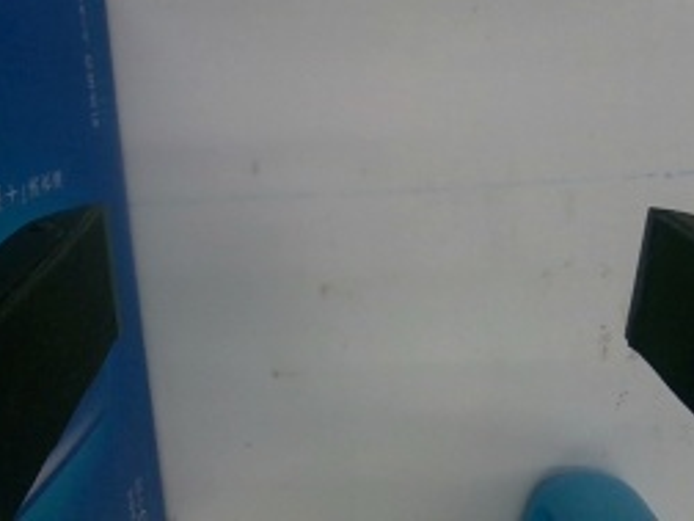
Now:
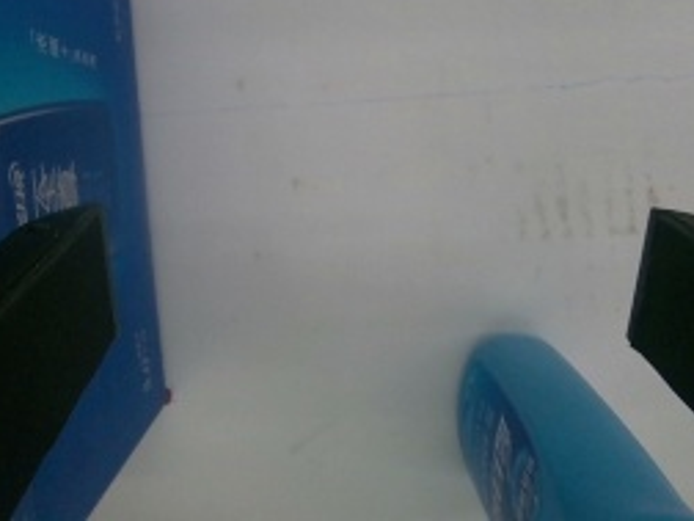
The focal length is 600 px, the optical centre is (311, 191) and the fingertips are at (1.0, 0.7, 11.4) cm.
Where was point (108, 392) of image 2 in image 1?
out of view
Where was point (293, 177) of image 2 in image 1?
[321, 282]
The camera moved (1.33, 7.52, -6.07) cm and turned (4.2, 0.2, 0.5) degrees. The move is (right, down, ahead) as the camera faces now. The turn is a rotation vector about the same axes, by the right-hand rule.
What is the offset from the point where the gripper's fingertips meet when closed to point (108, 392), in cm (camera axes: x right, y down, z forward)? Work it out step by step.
Match in image 1: out of view, so can't triangulate
Estimated depth ≈ 22.8 cm
Right of the camera = (x − centre x) × depth ÷ focal length = (108 − 311) × 22.8 ÷ 600 = -7.7 cm
Down from the camera = (y − centre y) × depth ÷ focal length = (392 − 191) × 22.8 ÷ 600 = 7.6 cm
Offset = (right, down, depth) − fingertips = (-7.7, 7.6, 22.8) − (1.0, 0.7, 11.4) = (-8.7, 6.9, 11.4) cm
Between the fingers? no
